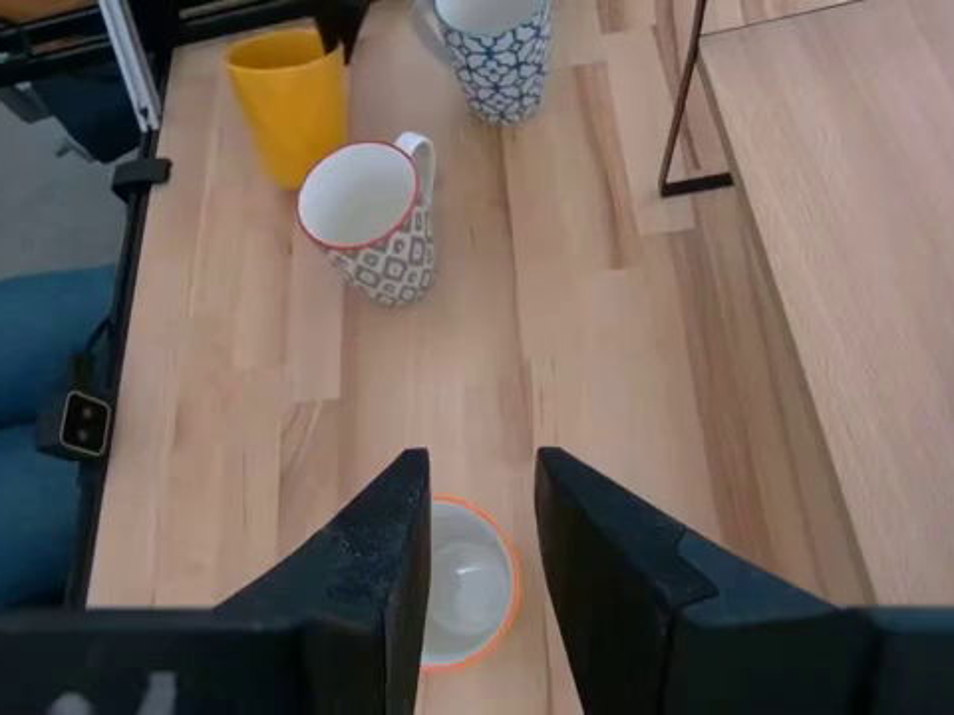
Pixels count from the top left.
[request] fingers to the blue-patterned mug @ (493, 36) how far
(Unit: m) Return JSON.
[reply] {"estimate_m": 0.420}
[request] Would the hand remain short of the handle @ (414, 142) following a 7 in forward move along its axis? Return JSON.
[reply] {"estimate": true}
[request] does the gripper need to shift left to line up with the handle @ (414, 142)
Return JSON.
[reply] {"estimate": true}
